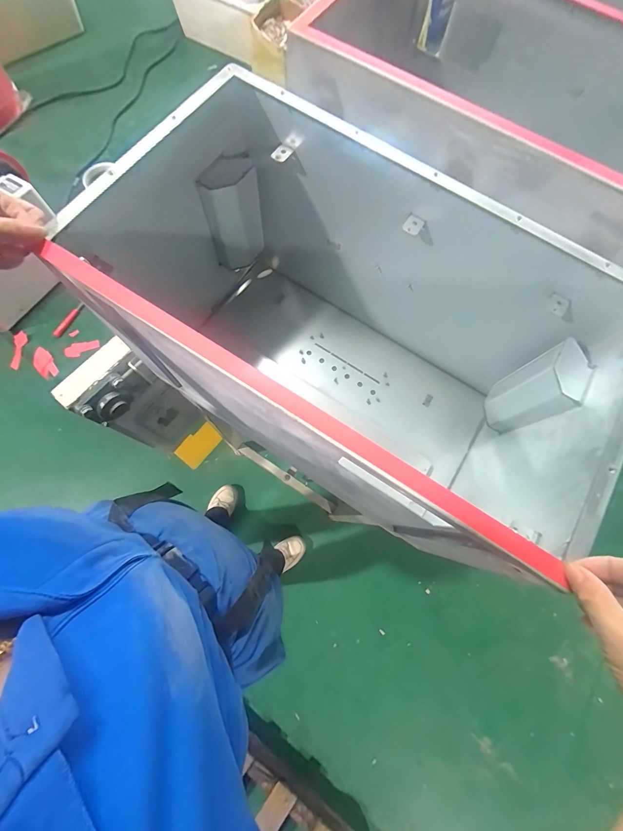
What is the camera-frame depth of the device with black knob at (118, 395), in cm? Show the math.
Edge pixels: (81, 364), (177, 448)
Real size across the line of sight ≈ 28.8 cm
Apparent size = √((177 − 81)² + (448 − 364)²) = 128 px
Focal length ≈ 340 px
Distance = focal length × real size / apparent size = 340 × 28.8 / 128 = 76.5 cm
